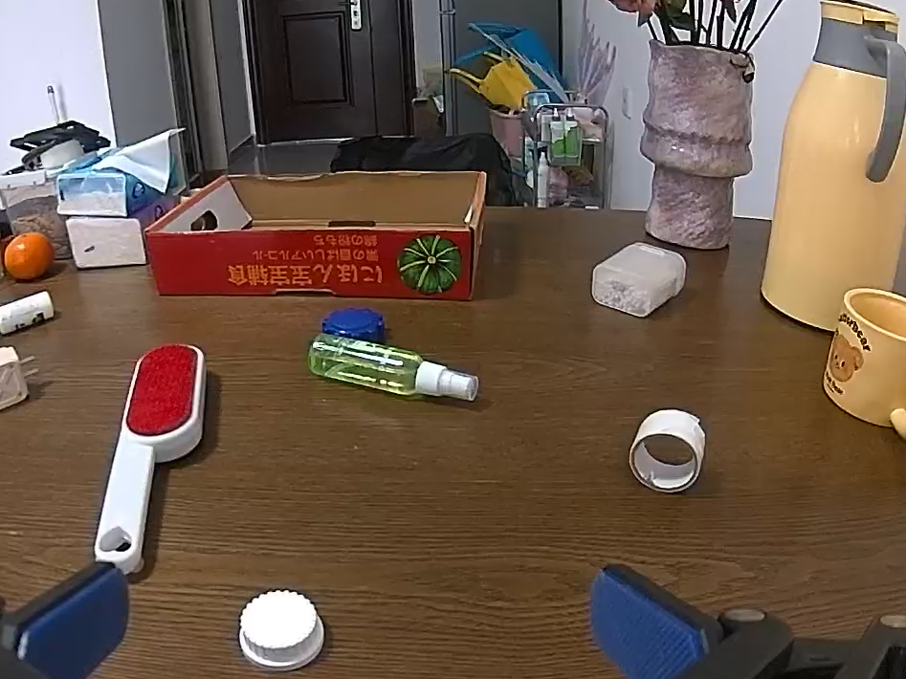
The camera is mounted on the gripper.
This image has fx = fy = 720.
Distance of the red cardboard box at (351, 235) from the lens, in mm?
Maybe 638 millimetres.
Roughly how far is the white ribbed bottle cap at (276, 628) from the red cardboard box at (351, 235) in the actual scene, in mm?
They're about 408 millimetres apart.
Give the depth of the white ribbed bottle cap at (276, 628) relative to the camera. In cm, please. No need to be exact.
Its depth is about 32 centimetres.
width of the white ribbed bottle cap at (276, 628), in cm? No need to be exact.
Around 4 centimetres across.
